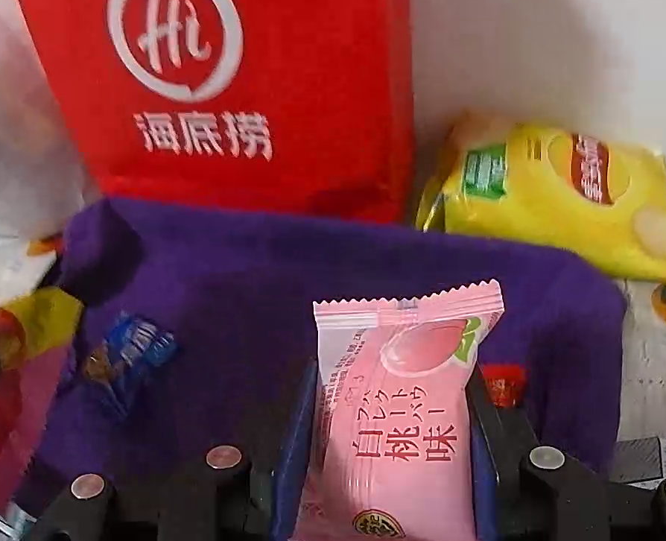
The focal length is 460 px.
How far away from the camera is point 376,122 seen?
0.696 ft

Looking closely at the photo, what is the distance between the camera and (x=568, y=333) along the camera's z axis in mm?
212

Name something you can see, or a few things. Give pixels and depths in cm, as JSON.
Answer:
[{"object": "purple cloth", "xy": [376, 269], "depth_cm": 26.6}]

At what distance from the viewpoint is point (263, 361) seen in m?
0.246

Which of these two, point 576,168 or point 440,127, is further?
point 440,127

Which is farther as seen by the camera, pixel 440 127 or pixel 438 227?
pixel 440 127

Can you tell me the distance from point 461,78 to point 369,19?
0.148 meters

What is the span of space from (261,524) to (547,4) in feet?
1.010

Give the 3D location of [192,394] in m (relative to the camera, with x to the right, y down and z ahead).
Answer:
(-0.077, 0.067, 0.236)

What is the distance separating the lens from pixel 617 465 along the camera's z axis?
6.98 inches

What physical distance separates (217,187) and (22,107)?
178 millimetres

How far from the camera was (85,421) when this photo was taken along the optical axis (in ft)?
0.747

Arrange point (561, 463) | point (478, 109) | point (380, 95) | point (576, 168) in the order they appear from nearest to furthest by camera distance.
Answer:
point (561, 463) → point (380, 95) → point (576, 168) → point (478, 109)

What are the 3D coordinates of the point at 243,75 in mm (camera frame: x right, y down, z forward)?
(-46, -96, 212)

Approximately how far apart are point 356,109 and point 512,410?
16.3 cm

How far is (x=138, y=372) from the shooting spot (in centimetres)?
23.6

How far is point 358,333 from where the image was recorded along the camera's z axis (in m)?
0.117

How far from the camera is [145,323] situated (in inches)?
10.08
